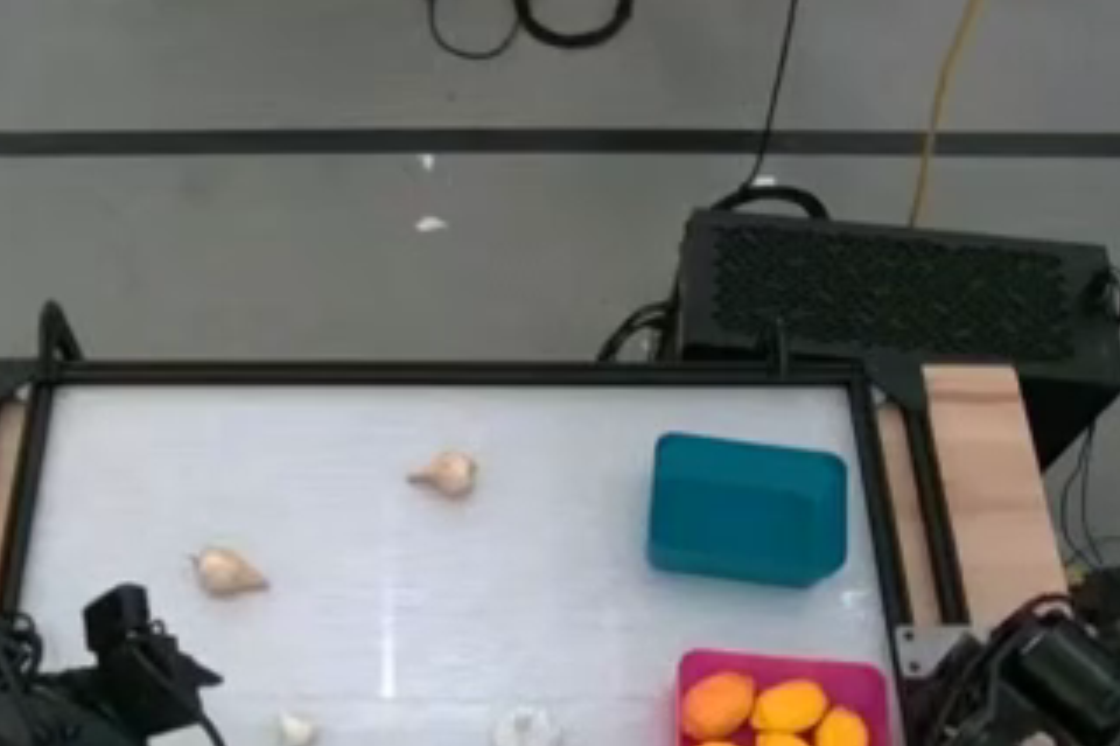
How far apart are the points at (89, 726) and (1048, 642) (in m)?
0.553
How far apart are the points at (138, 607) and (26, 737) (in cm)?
17.7
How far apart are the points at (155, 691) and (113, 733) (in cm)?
6.6
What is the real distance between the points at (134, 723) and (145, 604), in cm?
10.0
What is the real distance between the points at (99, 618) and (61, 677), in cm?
7.3
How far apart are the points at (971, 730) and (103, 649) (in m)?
0.556
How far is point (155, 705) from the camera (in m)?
0.683
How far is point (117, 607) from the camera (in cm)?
75.2
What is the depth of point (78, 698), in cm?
69.2
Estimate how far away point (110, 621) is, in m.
0.755
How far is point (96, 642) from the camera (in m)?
0.762
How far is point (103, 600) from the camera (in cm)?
76.4
